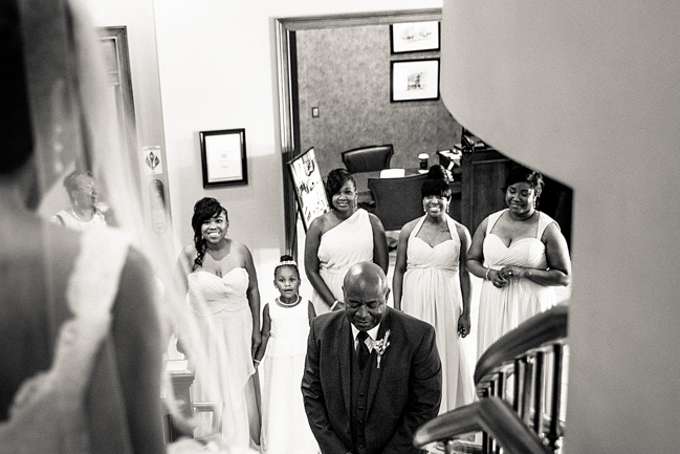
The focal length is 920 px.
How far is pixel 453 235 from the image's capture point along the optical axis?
5.80 m

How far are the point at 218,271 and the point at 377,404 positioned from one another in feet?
6.07

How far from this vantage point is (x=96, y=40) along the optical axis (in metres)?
1.29

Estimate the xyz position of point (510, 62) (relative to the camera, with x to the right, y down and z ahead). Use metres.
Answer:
(0.35, -0.34, 1.92)

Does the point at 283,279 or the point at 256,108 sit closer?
the point at 283,279

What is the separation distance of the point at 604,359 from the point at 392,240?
8.22m

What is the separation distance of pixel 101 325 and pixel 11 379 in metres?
0.15

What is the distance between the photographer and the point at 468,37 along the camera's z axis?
2.22 m

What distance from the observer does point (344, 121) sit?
534 inches

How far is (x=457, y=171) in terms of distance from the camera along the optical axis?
1022cm

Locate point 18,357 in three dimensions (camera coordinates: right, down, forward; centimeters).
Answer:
(-43, 17, 122)

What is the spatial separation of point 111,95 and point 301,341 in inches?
162

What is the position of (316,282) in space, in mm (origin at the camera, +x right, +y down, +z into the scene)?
(-149, 358, 5894)

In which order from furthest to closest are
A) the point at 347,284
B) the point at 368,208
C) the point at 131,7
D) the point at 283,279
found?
the point at 368,208, the point at 131,7, the point at 283,279, the point at 347,284

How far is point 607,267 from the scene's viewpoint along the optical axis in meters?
1.61

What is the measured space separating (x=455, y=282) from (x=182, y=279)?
4227 millimetres

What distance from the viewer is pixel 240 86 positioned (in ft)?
22.4

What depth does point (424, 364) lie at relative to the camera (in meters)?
3.83

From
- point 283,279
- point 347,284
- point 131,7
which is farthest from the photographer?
point 131,7

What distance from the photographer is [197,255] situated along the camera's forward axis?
5.43m

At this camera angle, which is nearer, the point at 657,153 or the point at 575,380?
the point at 657,153

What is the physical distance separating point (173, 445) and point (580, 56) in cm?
97

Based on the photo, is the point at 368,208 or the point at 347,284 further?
the point at 368,208
